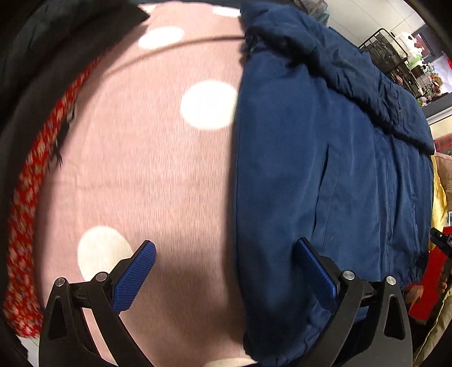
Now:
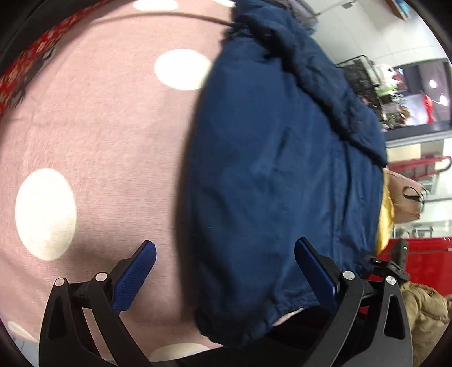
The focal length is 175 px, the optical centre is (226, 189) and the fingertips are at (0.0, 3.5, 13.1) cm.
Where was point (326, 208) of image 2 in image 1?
[377, 218]
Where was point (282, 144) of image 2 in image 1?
[324, 166]
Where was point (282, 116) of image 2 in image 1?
[320, 132]
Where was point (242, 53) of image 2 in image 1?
[265, 71]
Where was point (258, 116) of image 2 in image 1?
[294, 143]
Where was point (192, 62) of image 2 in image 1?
[218, 93]
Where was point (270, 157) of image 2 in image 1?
[312, 184]
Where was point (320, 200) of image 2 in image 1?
[370, 211]
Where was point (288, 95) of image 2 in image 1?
[322, 104]
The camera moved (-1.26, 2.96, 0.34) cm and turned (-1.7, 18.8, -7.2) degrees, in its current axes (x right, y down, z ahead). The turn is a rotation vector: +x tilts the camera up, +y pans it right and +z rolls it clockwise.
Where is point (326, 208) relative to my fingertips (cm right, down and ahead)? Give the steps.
In image 1: (377, 218)
Lens distortion: too large to triangulate
Depth ≈ 24.7 cm
Right of the camera ≈ 16.2 cm
Down from the camera ≈ 3.0 cm
Offset = (right, down, depth) - fingertips = (16.2, 3.0, 24.7) - (0.0, 3.5, 13.1) = (16.2, -0.5, 11.6) cm
Is that point where the fingertips would close? no
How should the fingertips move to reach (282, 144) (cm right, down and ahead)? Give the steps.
In image 1: (324, 166)
Lens distortion: large, but it has little effect on this depth
With the camera's turn undone = (324, 166) rotated by (1.7, -18.8, 7.2) degrees = (261, 171)
Shift in y = 171 - 144 = 27 px
Pixels from centre = 171 - 189 = -18 px
Depth = (focal length × move down - pixels from centre × move ahead) / shift = (175 × 2.96 - (-18) × 0.34) / 27 = (518 - (-6.12)) / 27 = 524.12 / 27 = 19.4 cm
Right of the camera ≈ 6.6 cm
Down from the camera ≈ -5.3 cm
Offset = (right, down, depth) - fingertips = (6.6, -5.3, 19.4) - (0.0, 3.5, 13.1) = (6.6, -8.8, 6.3) cm
Is that point where the fingertips would close? no
